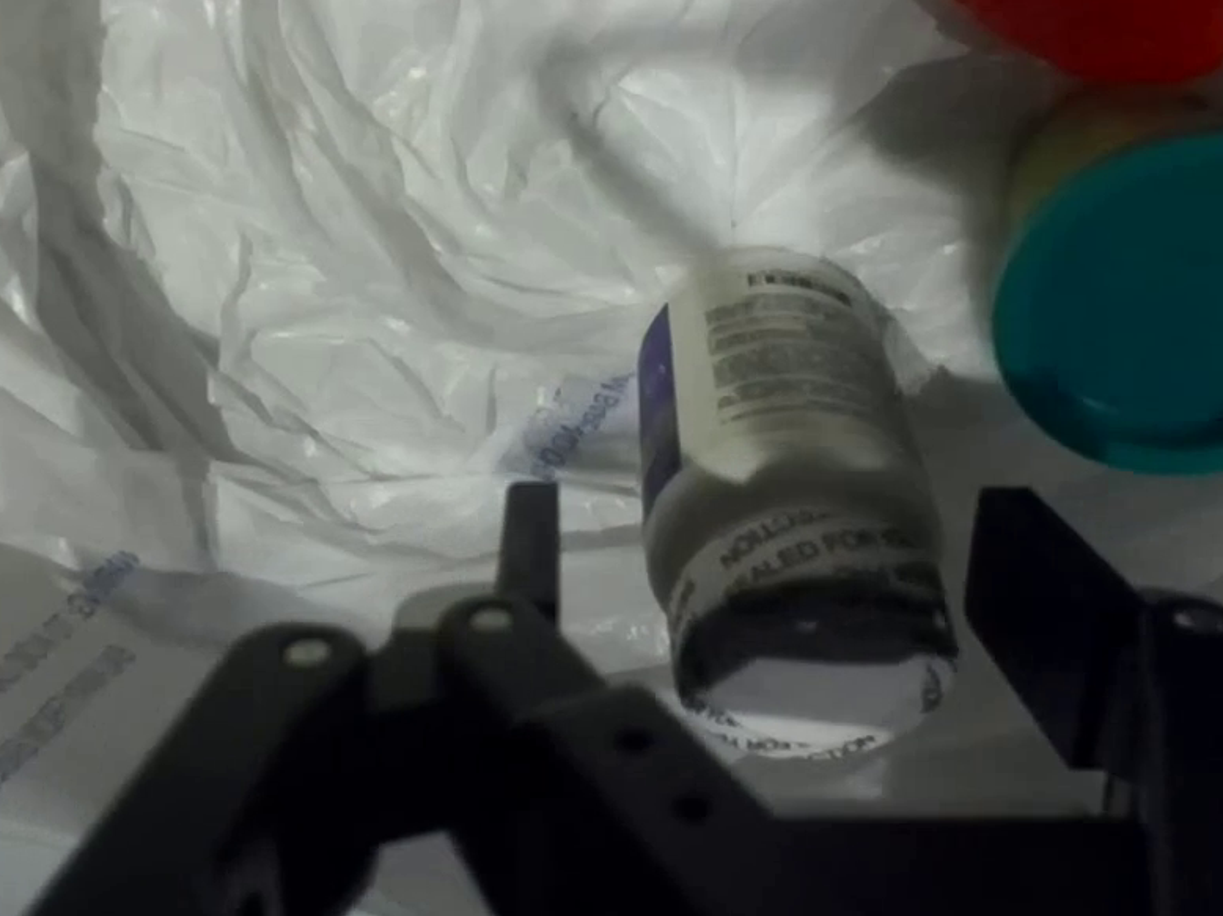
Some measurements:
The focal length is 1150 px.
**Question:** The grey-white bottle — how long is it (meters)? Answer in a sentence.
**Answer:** End to end, the grey-white bottle spans about 0.090 m.

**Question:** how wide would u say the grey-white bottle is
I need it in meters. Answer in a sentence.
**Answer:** Side to side, the width of the grey-white bottle is about 0.044 m.

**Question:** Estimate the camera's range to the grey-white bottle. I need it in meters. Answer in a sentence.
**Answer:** The range from the camera to the grey-white bottle is 0.173 m.

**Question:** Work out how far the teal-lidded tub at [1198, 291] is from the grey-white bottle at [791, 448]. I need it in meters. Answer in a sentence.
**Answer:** The estimated distance from the grey-white bottle to the teal-lidded tub is 0.060 m.

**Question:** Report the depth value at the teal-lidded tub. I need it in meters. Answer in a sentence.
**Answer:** The depth of the teal-lidded tub is 0.159 m.

